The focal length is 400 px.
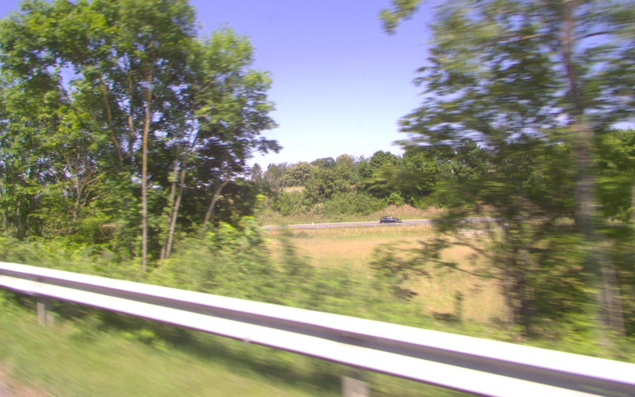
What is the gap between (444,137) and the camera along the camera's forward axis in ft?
31.2

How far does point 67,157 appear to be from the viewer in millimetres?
19969

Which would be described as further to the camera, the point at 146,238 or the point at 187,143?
the point at 187,143

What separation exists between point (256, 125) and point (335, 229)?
58.3 metres

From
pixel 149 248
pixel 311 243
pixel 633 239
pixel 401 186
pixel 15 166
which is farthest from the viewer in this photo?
pixel 311 243

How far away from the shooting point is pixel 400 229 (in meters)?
68.6

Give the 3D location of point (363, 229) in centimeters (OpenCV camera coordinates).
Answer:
(802, 535, 7054)

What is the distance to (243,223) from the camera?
13596 mm

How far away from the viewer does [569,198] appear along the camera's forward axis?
895cm

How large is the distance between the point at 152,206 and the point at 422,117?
374 inches

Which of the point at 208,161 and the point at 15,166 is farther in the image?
the point at 15,166

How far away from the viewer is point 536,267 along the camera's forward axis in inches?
351

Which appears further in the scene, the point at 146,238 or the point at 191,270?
the point at 146,238

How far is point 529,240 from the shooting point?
8376 millimetres

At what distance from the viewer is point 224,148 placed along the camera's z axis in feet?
49.1

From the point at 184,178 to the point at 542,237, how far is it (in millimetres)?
10716

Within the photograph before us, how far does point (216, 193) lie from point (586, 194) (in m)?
11.2

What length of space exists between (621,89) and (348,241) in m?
52.4

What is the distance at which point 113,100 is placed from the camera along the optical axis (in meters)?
13.0

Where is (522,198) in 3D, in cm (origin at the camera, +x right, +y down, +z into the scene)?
(432, 1, 848)

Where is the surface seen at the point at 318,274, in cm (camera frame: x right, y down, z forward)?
(8, 667, 3602)

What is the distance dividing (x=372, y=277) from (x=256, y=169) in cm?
2173

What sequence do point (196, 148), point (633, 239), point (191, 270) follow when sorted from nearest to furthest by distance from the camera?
point (633, 239) < point (191, 270) < point (196, 148)
